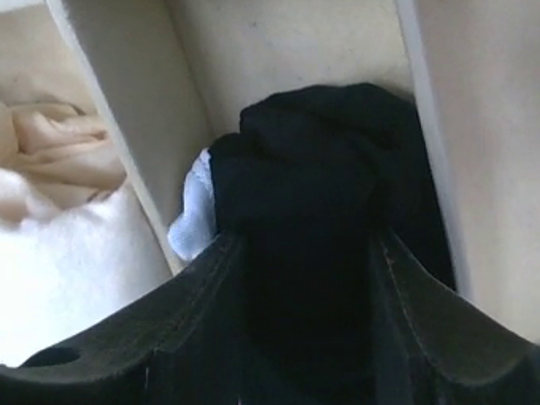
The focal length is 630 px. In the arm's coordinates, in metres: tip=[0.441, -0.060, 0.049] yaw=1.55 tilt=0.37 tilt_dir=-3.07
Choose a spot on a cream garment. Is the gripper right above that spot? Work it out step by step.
Cream garment: at (21, 231)
Going straight down, the gripper lands at: (309, 238)
Offset right in the picture ~ -0.056 m
Offset up in the picture ~ 0.016 m
Picture right, in the arm's axes = (cos(yaw), sin(yaw)) = (cos(1.55), sin(1.55)) = (0.021, 1.000)
Picture up, in the arm's axes = (-sin(yaw), cos(yaw)) = (-1.000, 0.021)
Move = offset right * picture right + offset up * picture up = -0.056 * (0.021, 1.000) + 0.016 * (-1.000, 0.021) = (-0.017, -0.056) m
New position = tip + move = (0.441, -0.060) + (-0.017, -0.056) = (0.424, -0.116) m
Length of the move = sqrt((-0.017)**2 + (-0.056)**2) = 0.059 m
Lined up (within 0.02 m)? 0.059 >= 0.02, so no
